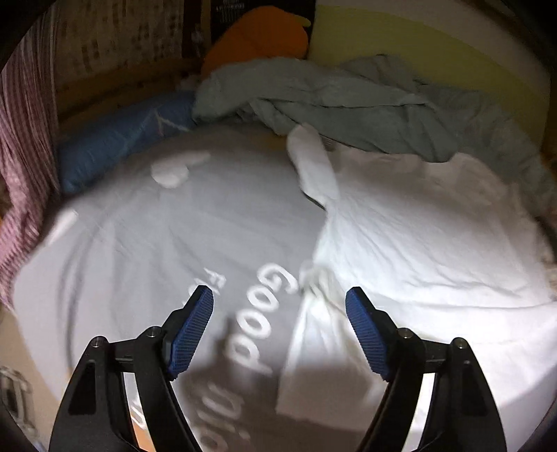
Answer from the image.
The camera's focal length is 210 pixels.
<question>Give me the range from the camera to the surface at (134, 230).
(A) 47.2 cm
(B) 5.9 cm
(C) 23.6 cm
(D) 11.8 cm</question>
<answer>(C)</answer>
<question>Please compare the surface at (352, 238) and the surface at (237, 413) and say which is nearer to the camera.
(A) the surface at (352, 238)
(B) the surface at (237, 413)</question>
<answer>(B)</answer>
<question>How much distance separates the camera from the surface at (224, 379)?
(A) 12.9 cm
(B) 8.1 cm
(C) 3.2 cm
(D) 5.1 cm</question>
<answer>(A)</answer>
<question>What distance separates the surface at (129, 138) from the camera?
(A) 96.0 cm
(B) 39.9 cm
(C) 61.9 cm
(D) 25.7 cm</question>
<answer>(B)</answer>
<question>Which has the larger depth value, the surface at (140, 370) or the surface at (394, 114)?
(A) the surface at (394, 114)
(B) the surface at (140, 370)</question>
<answer>(A)</answer>
